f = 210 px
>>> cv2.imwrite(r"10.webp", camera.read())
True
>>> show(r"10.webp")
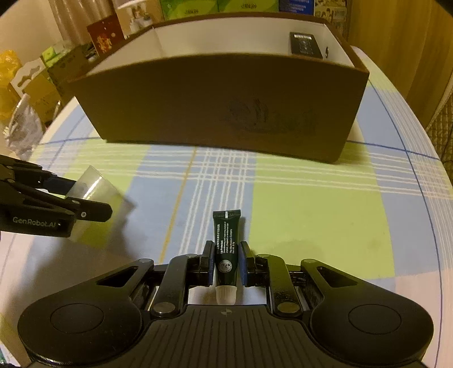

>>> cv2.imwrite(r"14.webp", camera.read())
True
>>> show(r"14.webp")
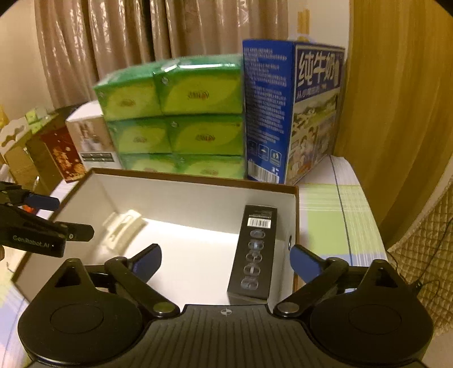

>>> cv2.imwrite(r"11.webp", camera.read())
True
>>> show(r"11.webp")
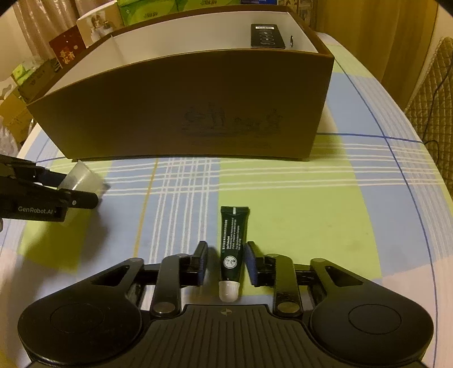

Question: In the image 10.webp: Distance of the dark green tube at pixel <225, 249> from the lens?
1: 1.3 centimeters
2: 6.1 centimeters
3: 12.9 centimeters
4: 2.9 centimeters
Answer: 3

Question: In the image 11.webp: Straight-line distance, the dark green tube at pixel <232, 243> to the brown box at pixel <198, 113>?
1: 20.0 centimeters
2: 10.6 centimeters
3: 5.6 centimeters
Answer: 2

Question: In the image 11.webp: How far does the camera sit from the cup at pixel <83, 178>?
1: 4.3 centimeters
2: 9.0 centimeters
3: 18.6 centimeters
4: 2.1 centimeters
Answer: 3

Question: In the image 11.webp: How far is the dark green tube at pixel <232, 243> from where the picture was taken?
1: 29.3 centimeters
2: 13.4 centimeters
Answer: 2

